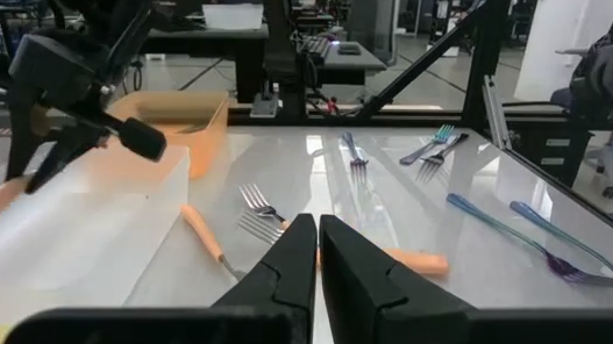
Input: Tell me the distance from the viewpoint to the surface at (x=436, y=117).
(1) 0.808 meters
(2) 0.431 meters
Output: 1
Input: what is distance of the surface at (x=134, y=6) to the camera
(1) 0.814 meters
(2) 0.515 meters
(3) 0.326 meters
(4) 0.206 meters
Output: 3
Input: what depth is the surface at (x=101, y=42) at
(1) 0.151 meters
(2) 0.314 meters
(3) 0.073 meters
(4) 0.035 meters
Output: 2
Input: How much is the distance from the surface at (x=571, y=287) to the surface at (x=134, y=6)?
(1) 0.477 meters
(2) 0.790 meters
Output: 1
